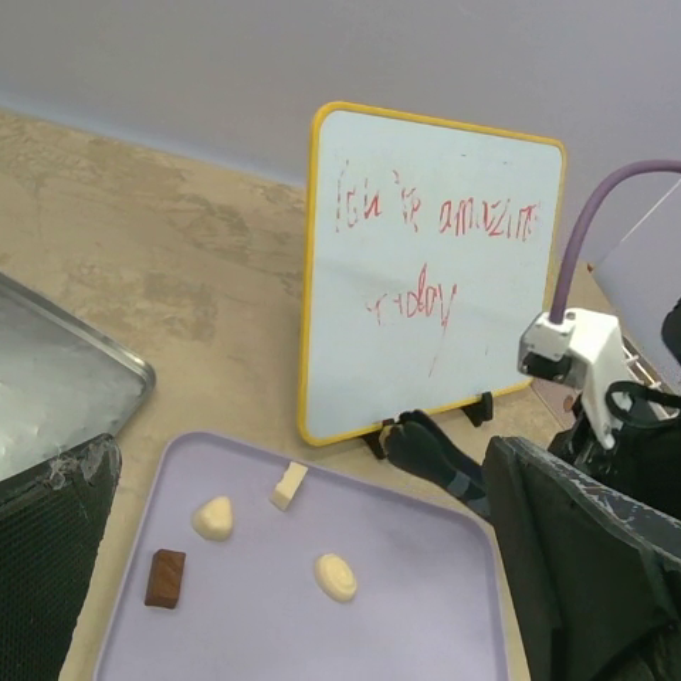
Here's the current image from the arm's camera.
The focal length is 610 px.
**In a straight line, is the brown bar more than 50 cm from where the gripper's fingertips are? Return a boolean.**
false

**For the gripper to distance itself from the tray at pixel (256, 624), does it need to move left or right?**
right

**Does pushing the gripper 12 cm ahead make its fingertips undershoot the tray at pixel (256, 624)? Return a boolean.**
false

